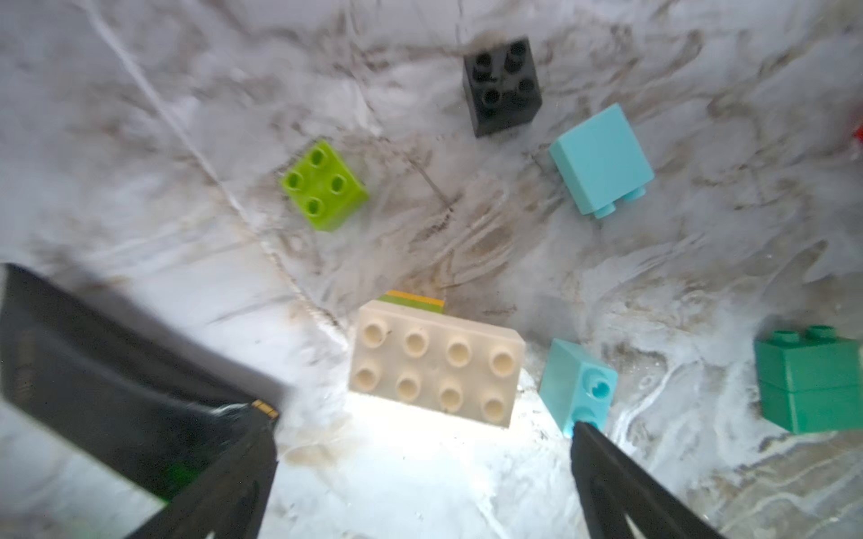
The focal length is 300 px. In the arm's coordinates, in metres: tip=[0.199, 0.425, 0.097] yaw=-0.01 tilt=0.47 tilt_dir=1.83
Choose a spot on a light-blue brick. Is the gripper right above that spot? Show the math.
Light-blue brick: pixel (576, 385)
Where the gripper would land: (433, 412)
Offset right in the image ≈ 0.059 m
Offset up in the image ≈ 0.005 m
Image right, in the arm's axes = (cos(yaw), sin(yaw)) = (cos(-0.01), sin(-0.01)) = (1.000, -0.010)
Image up, in the arm's axes = (-sin(yaw), cos(yaw)) = (0.010, 1.000)
Move = offset right × image right + offset up × image up = 0.059 × (1.000, -0.010) + 0.005 × (0.010, 1.000) = (0.059, 0.004) m
Goal = tip + move = (0.199, 0.425) + (0.059, 0.004) = (0.258, 0.429) m
Distance to move = √(0.059² + 0.004²) = 0.059 m
Lined up (within 0.02 m)? 0.059 ≥ 0.02, so no
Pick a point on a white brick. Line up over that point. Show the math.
White brick: pixel (433, 368)
Where the gripper would land: (433, 412)
Offset right in the image ≈ 0.000 m
Offset up in the image ≈ 0.016 m
Image right, in the arm's axes = (cos(yaw), sin(yaw)) = (cos(-0.01), sin(-0.01)) = (1.000, -0.010)
Image up, in the arm's axes = (-sin(yaw), cos(yaw)) = (0.010, 1.000)
Move = offset right × image right + offset up × image up = 0.000 × (1.000, -0.010) + 0.016 × (0.010, 1.000) = (0.000, 0.016) m
Goal = tip + move = (0.199, 0.425) + (0.000, 0.016) = (0.199, 0.441) m
Distance to move = √(0.000² + 0.016²) = 0.016 m
Already lined up (within 0.02 m)? 0.016 < 0.02, so yes
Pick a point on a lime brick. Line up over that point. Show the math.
Lime brick: pixel (325, 184)
Where the gripper would land: (433, 412)
Offset right in the image ≈ -0.060 m
Offset up in the image ≈ 0.089 m
Image right, in the arm's axes = (cos(yaw), sin(yaw)) = (cos(-0.01), sin(-0.01)) = (1.000, -0.010)
Image up, in the arm's axes = (-sin(yaw), cos(yaw)) = (0.010, 1.000)
Move = offset right × image right + offset up × image up = -0.060 × (1.000, -0.010) + 0.089 × (0.010, 1.000) = (-0.059, 0.090) m
Goal = tip + move = (0.199, 0.425) + (-0.059, 0.090) = (0.140, 0.515) m
Distance to move = √((-0.059)² + 0.090²) = 0.108 m
Already lined up (within 0.02 m)? 0.108 ≥ 0.02, so no
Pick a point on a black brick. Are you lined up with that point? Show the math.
Black brick: pixel (501, 86)
Where the gripper would land: (433, 412)
Offset right in the image ≈ 0.028 m
Offset up in the image ≈ 0.131 m
Image right, in the arm's axes = (cos(yaw), sin(yaw)) = (cos(-0.01), sin(-0.01)) = (1.000, -0.010)
Image up, in the arm's axes = (-sin(yaw), cos(yaw)) = (0.010, 1.000)
Move = offset right × image right + offset up × image up = 0.028 × (1.000, -0.010) + 0.131 × (0.010, 1.000) = (0.029, 0.131) m
Goal = tip + move = (0.199, 0.425) + (0.029, 0.131) = (0.228, 0.556) m
Distance to move = √(0.029² + 0.131²) = 0.134 m
Lined up (within 0.02 m)? 0.134 ≥ 0.02, so no
